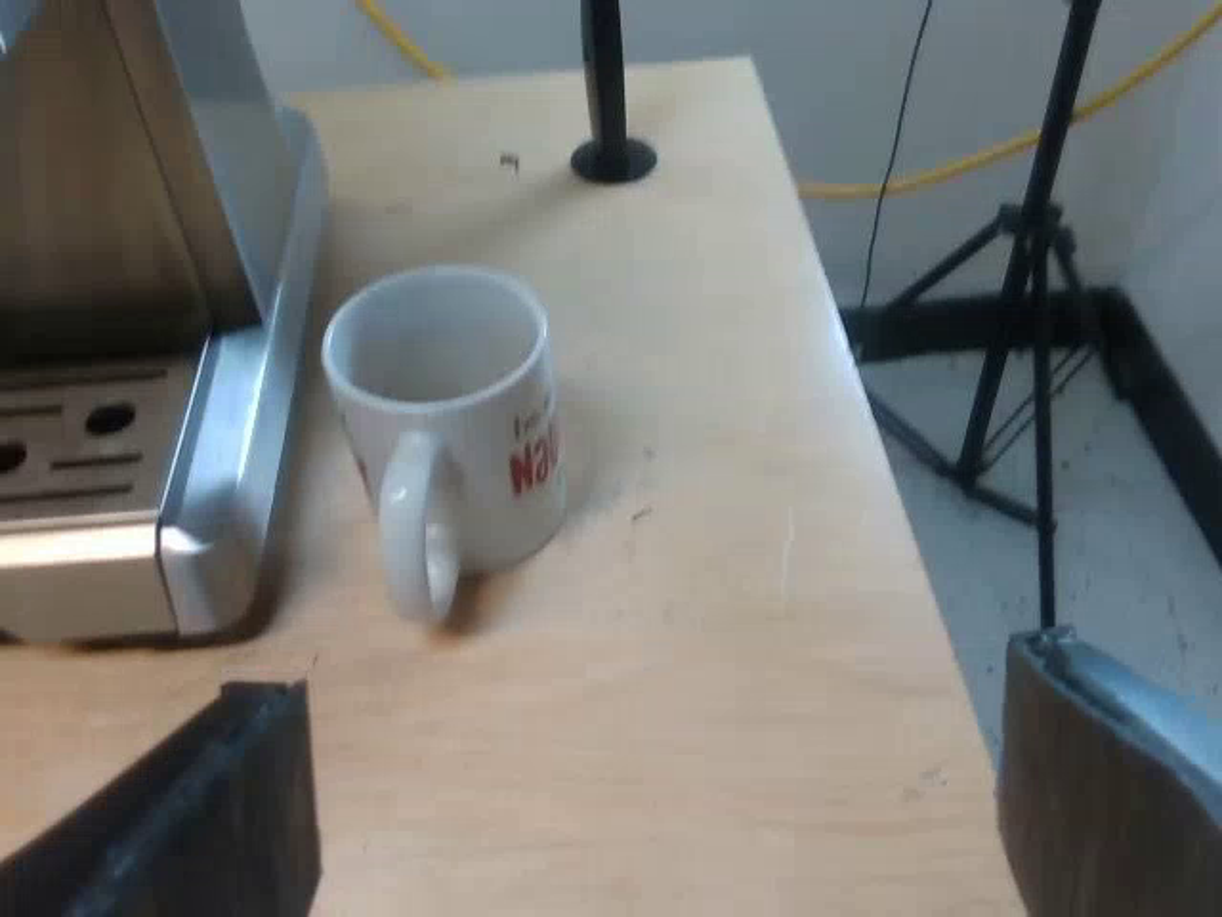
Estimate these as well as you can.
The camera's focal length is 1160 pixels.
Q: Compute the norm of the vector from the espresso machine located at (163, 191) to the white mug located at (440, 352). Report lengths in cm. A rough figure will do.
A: About 12 cm.
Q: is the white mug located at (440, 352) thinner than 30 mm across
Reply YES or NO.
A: NO.
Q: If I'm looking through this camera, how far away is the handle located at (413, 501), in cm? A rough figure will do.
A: About 39 cm.
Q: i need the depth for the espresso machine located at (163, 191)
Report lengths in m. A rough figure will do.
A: About 0.45 m.
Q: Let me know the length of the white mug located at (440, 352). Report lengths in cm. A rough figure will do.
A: About 12 cm.
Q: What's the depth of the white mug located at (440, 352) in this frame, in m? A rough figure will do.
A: About 0.47 m.
